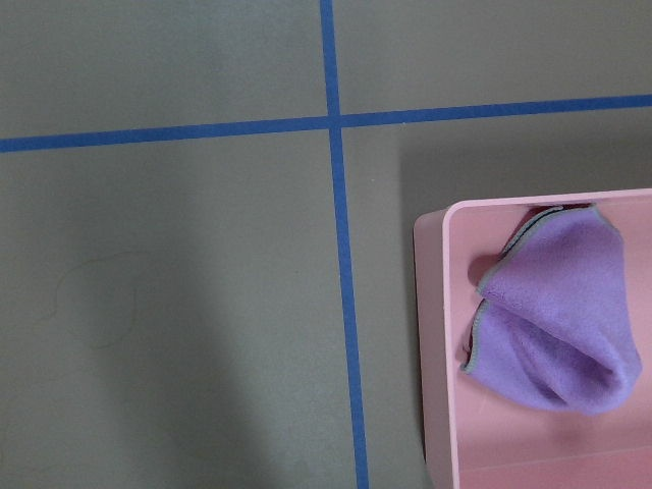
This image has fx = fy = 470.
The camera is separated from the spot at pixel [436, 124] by 384 millimeters.
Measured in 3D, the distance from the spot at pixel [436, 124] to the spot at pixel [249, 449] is 308 millimeters.
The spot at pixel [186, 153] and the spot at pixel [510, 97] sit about 266 millimeters from each other.
